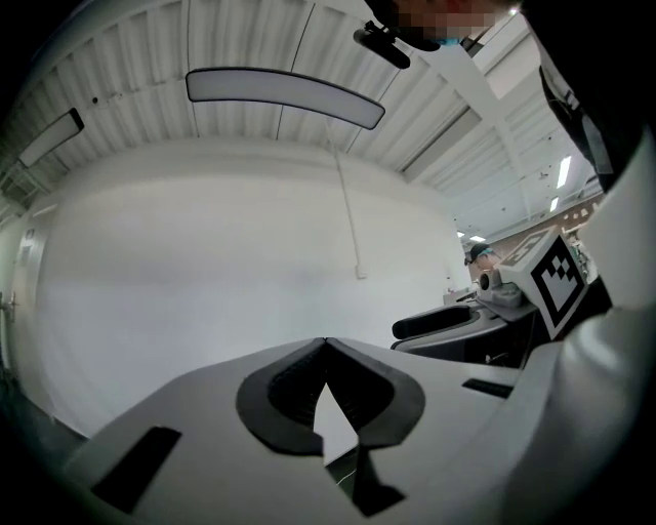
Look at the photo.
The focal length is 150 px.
> Can you tell how far the spot at 319,293 is from the camera?
1: 2914 mm
2: 909 mm
3: 1340 mm
4: 1976 mm
2
> nearer the camera? the spot at 399,167 or the spot at 281,335
1: the spot at 399,167
2: the spot at 281,335
2
> Depth to the spot at 380,344, please.
1: 1393 mm
2: 957 mm
2
> Distance, the spot at 305,127 to the spot at 371,309?
1: 1520 mm
2: 824 mm
1
> The spot at 371,309 — depth?
1: 4602 mm
2: 2157 mm
3: 1011 mm
3
> What's the camera's distance to the spot at 333,298?
1: 2816 mm
2: 936 mm
3: 1623 mm
4: 540 mm
2
> depth of the spot at 305,127
1: 1042 mm
2: 1607 mm
1
